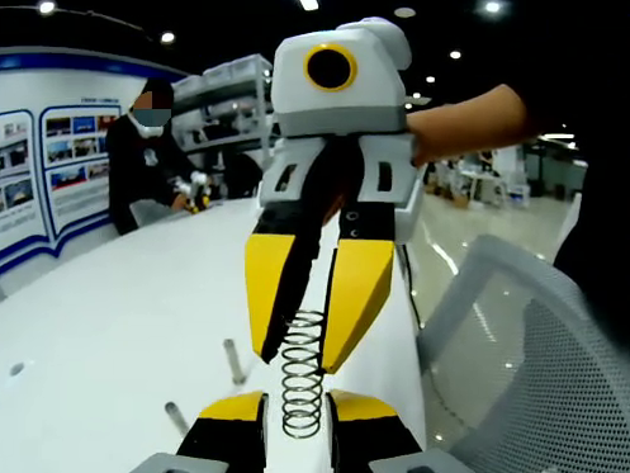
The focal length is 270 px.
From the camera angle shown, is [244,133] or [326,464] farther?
[244,133]

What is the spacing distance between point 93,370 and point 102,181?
236.8 centimetres

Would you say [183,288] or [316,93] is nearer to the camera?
[316,93]

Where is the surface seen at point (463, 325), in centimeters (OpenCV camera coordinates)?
(17.2, 9.5, 26.2)

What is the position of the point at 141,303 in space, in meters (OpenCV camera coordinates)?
(-0.336, 0.124, 0.430)

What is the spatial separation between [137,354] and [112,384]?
6.7cm

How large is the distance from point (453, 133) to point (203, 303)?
0.448 meters

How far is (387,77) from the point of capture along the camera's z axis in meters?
0.122

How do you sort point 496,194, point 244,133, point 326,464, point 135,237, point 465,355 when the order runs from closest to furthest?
point 326,464
point 465,355
point 135,237
point 244,133
point 496,194

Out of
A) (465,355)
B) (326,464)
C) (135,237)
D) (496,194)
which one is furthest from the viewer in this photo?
(496,194)

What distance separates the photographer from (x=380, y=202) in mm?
110

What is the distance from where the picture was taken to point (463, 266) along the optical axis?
294 millimetres

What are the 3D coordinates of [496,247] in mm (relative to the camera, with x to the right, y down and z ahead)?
(204, 7, 253)

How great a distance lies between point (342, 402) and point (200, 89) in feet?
9.055

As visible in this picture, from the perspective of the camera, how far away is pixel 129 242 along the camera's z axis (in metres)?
0.905

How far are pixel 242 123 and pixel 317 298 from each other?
6.885ft

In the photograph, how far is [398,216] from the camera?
0.357ft

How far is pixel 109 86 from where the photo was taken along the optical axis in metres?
1.750

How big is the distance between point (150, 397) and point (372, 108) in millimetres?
342

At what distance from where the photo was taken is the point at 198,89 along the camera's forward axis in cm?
214.6

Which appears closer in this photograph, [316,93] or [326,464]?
[316,93]

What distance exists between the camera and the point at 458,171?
4.951m

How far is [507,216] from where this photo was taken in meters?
4.002
